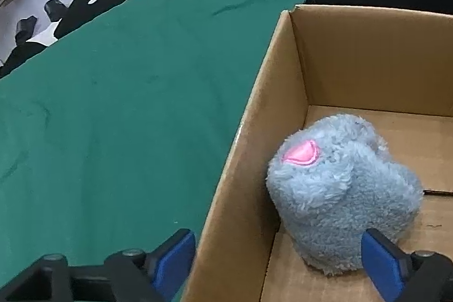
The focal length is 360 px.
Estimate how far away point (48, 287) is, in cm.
7.9
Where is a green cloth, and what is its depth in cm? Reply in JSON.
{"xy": [97, 150], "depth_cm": 34.7}
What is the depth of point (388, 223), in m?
0.178
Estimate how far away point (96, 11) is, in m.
0.984
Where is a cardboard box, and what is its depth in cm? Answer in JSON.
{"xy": [444, 86], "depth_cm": 23.9}
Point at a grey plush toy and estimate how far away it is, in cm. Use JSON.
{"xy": [336, 183], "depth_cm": 16.3}
